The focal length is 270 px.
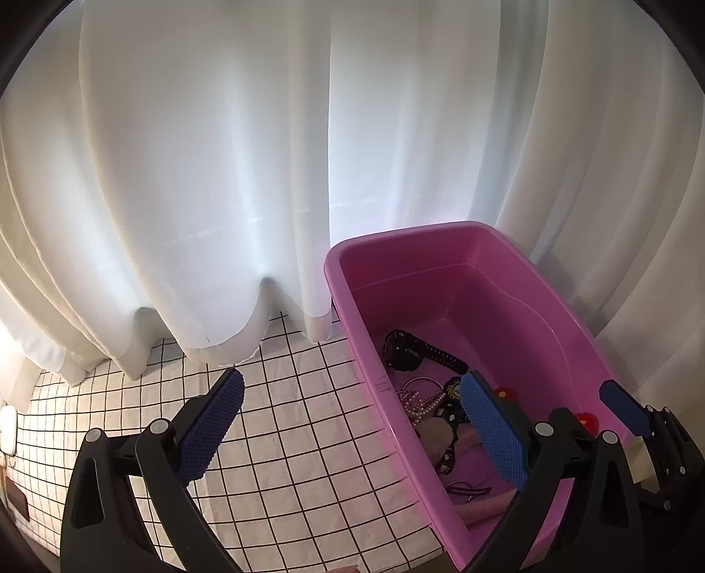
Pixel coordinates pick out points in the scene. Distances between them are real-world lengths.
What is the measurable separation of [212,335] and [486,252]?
15.47 inches

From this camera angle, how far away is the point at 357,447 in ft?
1.027

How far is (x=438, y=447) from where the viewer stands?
26.1cm

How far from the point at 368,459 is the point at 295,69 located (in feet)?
1.374

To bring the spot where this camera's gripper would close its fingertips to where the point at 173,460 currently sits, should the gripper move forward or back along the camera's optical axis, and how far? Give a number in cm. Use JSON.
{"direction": "back", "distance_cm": 7.4}

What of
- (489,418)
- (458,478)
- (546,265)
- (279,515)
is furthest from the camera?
(546,265)

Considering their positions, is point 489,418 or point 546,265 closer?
point 489,418

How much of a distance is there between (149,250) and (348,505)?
36.0cm

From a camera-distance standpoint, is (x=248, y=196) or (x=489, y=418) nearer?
(x=489, y=418)

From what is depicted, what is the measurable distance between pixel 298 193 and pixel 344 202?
0.094 meters

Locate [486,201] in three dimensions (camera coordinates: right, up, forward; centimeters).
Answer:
(20.1, 13.9, 35.1)

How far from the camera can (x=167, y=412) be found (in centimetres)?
31.5

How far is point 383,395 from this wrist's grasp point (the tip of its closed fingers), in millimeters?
65

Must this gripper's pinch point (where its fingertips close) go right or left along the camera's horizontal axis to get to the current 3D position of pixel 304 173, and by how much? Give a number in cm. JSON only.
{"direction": "left", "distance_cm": 4.2}

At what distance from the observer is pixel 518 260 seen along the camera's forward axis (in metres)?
0.298

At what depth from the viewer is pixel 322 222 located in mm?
272

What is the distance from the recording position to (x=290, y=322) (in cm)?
44.2

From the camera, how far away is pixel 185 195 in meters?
0.201

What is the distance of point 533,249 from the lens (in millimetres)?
344

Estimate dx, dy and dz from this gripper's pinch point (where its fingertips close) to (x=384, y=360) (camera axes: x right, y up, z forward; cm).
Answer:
(4.8, -6.1, 25.2)

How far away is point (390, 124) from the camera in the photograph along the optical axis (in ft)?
0.853

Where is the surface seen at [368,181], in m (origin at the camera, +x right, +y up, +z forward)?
(0.020, 0.137, 0.308)

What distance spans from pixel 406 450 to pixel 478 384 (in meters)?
0.087

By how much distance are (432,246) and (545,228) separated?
0.698 ft

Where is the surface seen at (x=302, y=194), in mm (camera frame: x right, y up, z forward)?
(-46, 94, 238)

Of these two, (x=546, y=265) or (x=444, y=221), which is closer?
(x=444, y=221)

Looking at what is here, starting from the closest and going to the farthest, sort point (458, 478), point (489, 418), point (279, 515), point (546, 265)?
point (489, 418), point (279, 515), point (458, 478), point (546, 265)
